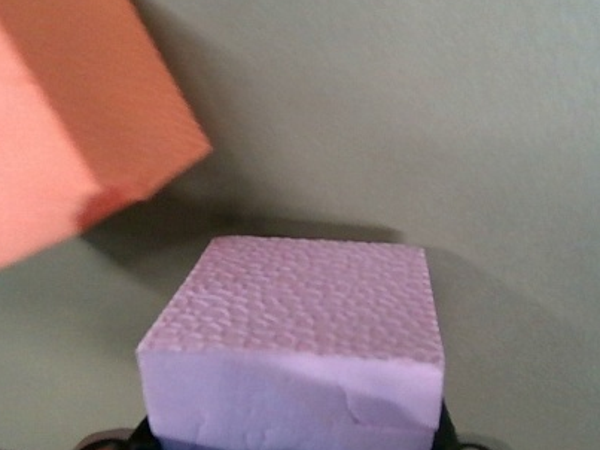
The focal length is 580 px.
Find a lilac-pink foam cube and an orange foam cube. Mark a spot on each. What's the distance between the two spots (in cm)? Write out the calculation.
Lilac-pink foam cube: pixel (294, 359), depth ≈ 10.7 cm
Orange foam cube: pixel (26, 112), depth ≈ 11.7 cm
Offset in the image plane ≈ 7.3 cm
Depth offset = 11.7 - 10.7 = 1.0 cm
Straight-line distance = √(offset in the image plane² + depth offset²) = √(7.3² + 1.0²) = 7.4 cm
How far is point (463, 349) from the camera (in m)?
0.187
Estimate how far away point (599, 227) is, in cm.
16.8
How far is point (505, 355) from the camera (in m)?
0.185
